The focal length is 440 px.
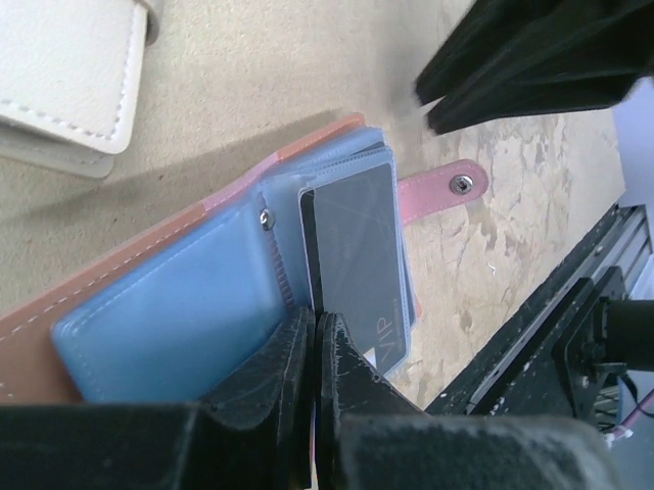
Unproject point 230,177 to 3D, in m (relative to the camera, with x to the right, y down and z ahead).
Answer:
(-0.034, -0.024, 0.157)

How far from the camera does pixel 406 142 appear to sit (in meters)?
0.23

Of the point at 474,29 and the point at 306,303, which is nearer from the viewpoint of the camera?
the point at 306,303

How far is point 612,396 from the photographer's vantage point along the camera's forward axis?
15.60 inches

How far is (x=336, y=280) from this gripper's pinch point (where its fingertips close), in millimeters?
15

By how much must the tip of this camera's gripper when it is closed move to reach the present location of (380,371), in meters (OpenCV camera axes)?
(0.025, 0.027, 0.034)

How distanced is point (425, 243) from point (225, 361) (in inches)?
5.76

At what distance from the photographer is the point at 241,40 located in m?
0.17

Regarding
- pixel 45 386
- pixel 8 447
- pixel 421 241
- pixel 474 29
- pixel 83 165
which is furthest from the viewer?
pixel 421 241

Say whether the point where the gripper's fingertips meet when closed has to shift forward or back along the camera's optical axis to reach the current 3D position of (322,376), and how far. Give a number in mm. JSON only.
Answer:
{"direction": "back", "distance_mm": 59}

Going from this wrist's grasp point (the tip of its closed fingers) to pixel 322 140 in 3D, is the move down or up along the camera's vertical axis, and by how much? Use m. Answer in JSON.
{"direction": "up", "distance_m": 0.064}

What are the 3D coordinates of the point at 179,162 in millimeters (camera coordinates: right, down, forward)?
(-48, -27, 145)

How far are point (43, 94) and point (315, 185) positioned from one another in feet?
0.23

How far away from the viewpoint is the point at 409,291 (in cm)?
19.8

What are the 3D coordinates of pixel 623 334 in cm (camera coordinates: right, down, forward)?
(25.7, 7.7, 37.0)

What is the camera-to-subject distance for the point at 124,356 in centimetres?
9.6

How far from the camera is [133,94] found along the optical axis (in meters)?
0.11

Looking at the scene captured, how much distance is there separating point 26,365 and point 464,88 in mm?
169

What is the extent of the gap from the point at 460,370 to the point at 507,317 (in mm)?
70

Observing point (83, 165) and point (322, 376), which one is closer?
point (322, 376)

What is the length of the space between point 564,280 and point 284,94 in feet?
1.05

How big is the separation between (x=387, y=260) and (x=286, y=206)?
5.6cm

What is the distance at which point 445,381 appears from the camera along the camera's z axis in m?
0.24

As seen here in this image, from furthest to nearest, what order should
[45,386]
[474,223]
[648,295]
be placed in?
[648,295]
[474,223]
[45,386]

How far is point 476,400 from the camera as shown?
0.26 metres

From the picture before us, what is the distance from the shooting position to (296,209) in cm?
13.4

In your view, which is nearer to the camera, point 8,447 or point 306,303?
point 8,447
